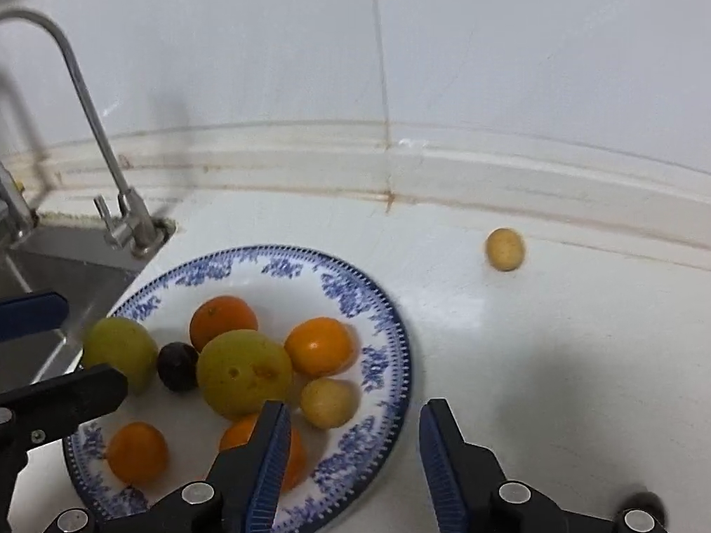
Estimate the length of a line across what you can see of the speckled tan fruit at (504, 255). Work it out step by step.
Actual span ≈ 2.9 cm
Endpoints: (504, 228), (504, 271)
Apparent span = 271 - 228 = 43 px
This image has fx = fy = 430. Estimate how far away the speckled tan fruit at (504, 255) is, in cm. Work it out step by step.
Depth = focal length × actual span / apparent span = 430 × 2.9 / 43 = 29.0 cm
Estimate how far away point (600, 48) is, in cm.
22.4
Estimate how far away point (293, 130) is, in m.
0.36
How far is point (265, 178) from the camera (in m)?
0.39
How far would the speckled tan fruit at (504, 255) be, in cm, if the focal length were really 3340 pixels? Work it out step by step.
Depth = focal length × actual span / apparent span = 3340 × 2.9 / 43 = 225.3 cm
